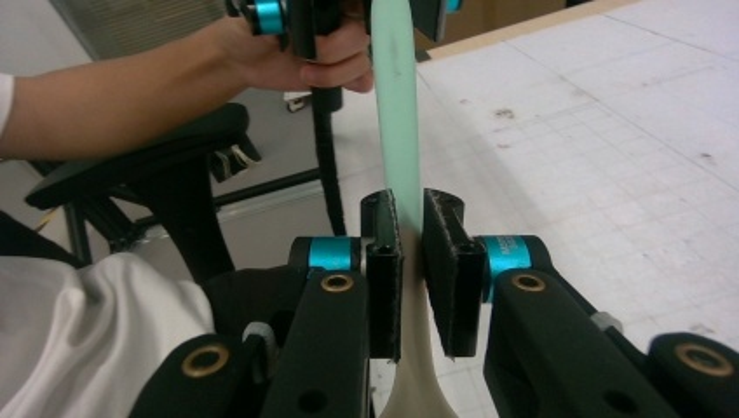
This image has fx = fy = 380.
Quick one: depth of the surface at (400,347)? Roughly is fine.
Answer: around 8 cm
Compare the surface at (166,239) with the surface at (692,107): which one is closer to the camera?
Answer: the surface at (692,107)
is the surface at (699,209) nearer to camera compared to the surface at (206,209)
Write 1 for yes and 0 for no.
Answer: 1
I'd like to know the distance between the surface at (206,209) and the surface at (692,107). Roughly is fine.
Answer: around 50 cm
